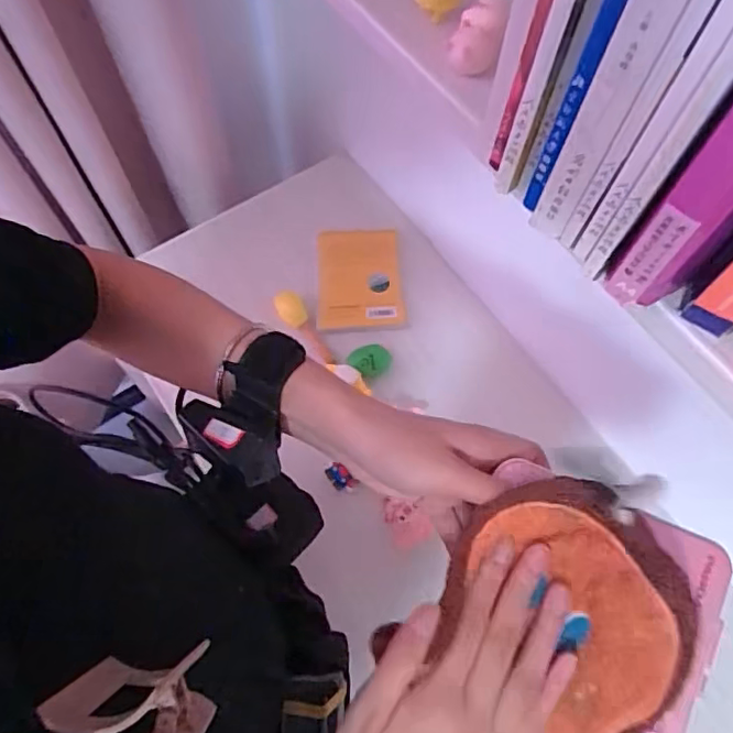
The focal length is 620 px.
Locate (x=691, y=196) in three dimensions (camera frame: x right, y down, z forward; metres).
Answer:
(0.100, -0.052, 0.185)

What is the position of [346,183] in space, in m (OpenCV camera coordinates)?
(-0.029, -0.260, 0.867)

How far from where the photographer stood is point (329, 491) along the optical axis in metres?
0.73

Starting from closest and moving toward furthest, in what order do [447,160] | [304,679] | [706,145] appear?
[706,145]
[304,679]
[447,160]

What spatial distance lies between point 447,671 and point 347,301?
0.54 metres

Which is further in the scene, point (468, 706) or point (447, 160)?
point (447, 160)

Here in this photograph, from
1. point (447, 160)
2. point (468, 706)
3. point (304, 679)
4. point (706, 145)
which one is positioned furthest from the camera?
point (447, 160)

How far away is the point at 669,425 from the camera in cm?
60.9

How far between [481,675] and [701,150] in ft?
0.85

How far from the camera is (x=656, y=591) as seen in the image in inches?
12.15

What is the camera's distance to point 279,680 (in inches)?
18.78

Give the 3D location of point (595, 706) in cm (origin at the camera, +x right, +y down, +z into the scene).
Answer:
(11.7, 17.2, 31.7)

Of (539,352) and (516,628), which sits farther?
(539,352)

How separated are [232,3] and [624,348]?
0.57 meters

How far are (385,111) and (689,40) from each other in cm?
64.2

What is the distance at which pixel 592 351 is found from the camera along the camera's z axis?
650 millimetres

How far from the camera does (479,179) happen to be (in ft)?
2.23

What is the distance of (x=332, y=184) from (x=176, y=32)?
0.27m

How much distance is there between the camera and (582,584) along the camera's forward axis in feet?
1.09

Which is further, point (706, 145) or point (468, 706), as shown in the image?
point (468, 706)

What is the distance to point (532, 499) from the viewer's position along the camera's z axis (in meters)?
0.33

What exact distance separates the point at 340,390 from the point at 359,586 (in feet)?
1.34

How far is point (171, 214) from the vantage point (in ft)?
3.05
